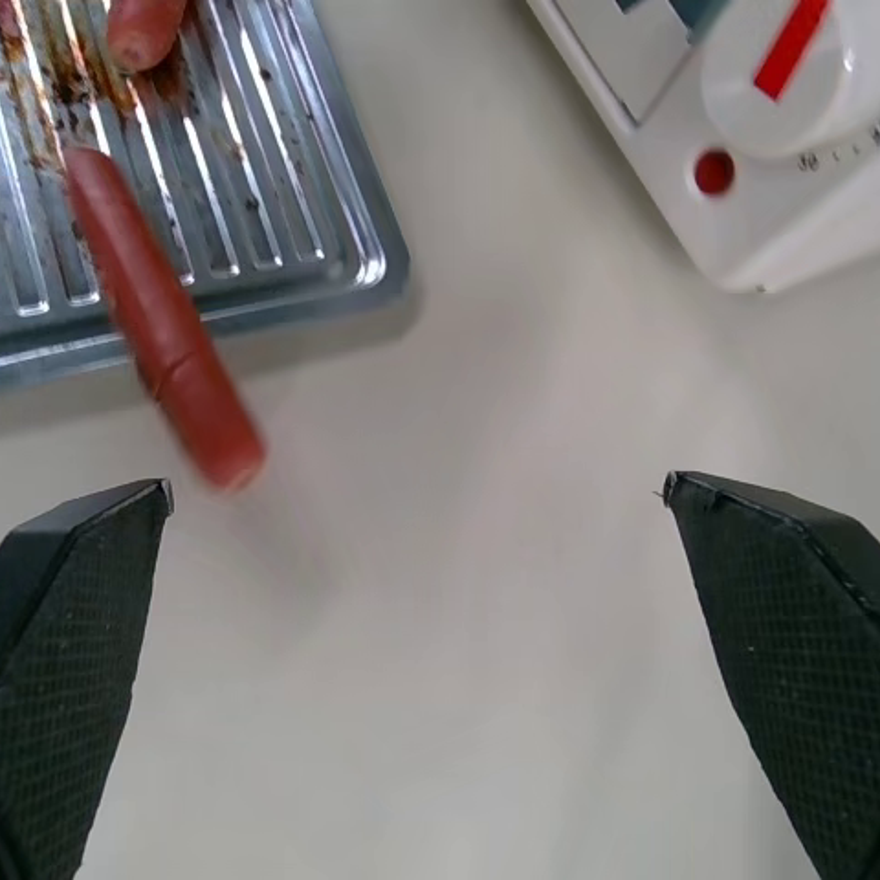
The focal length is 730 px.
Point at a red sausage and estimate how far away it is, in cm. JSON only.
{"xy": [154, 312], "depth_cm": 16.2}
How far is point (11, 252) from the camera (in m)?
0.181
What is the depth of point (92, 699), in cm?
7.3
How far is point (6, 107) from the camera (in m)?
0.194
